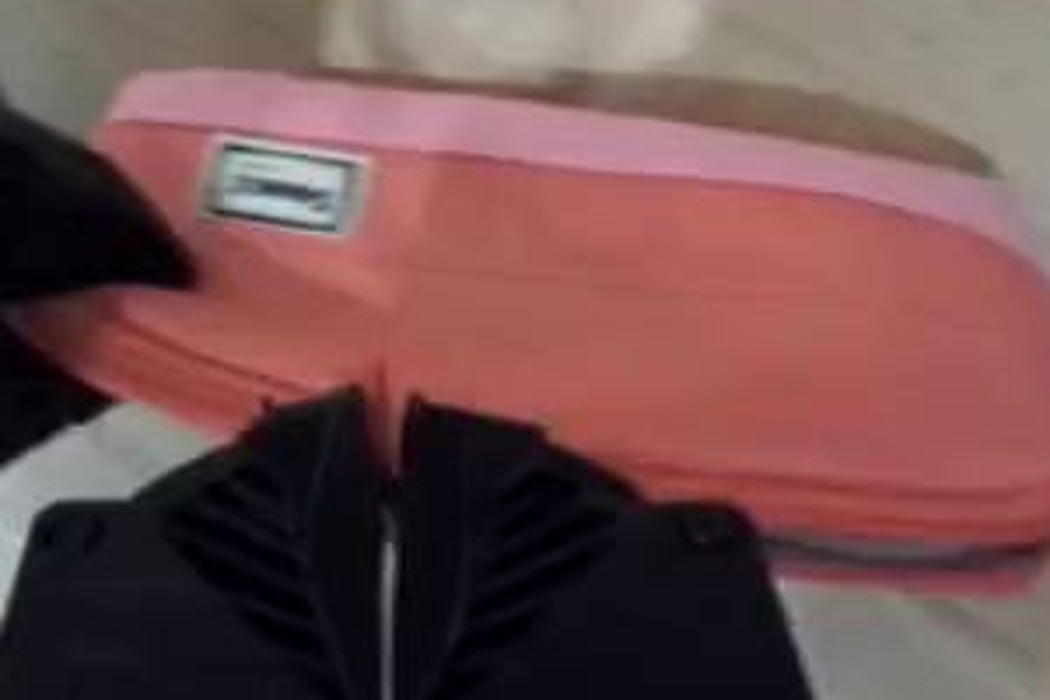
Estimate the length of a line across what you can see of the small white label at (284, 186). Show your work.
Real size ≈ 3.5 cm
Opposite edges: (208, 176), (361, 198)
Size in pixels = √((361 - 208)² + (198 - 176)²) = 155 px
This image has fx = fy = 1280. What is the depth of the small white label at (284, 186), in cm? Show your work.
Depth = focal length × real size / size in pixels = 1280 × 3.5 / 155 = 28.9 cm
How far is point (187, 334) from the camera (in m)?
0.250
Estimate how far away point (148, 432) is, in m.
0.376
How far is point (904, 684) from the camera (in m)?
0.348
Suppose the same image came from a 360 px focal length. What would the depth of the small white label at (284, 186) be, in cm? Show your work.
Depth = focal length × real size / size in pixels = 360 × 3.5 / 155 = 8.1 cm
